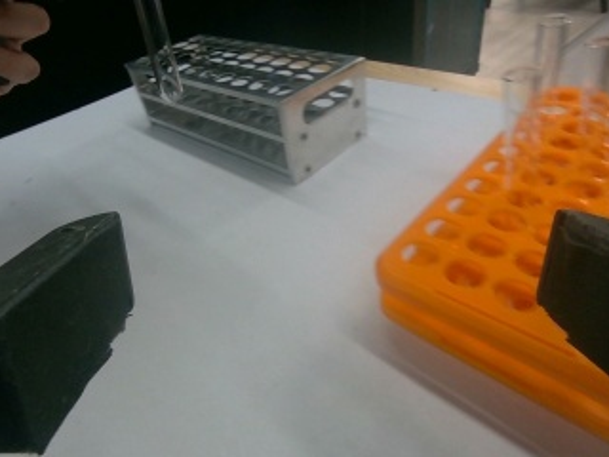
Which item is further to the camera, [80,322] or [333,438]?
[333,438]

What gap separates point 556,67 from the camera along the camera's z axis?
0.248 m

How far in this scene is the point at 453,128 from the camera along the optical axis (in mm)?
386

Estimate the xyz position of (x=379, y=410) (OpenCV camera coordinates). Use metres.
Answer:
(0.035, 0.085, 0.193)

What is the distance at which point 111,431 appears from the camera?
201mm

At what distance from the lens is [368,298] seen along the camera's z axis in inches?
9.66

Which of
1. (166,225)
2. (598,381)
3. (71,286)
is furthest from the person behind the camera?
(166,225)

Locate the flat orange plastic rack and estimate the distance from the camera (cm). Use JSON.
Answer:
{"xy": [505, 265], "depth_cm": 18.6}

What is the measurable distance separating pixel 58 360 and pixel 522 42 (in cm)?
291.8

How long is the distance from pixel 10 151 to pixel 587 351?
57.7cm

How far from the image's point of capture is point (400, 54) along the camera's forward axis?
5.000 ft

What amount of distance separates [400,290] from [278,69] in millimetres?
242

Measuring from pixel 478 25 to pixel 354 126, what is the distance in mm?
1957

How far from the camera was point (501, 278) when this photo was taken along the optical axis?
18.1cm

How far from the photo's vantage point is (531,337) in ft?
0.517

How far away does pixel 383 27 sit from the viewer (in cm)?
145.6

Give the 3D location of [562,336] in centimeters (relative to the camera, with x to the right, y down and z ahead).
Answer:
(9.8, 4.1, 15.6)

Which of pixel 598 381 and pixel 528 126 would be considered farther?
pixel 528 126
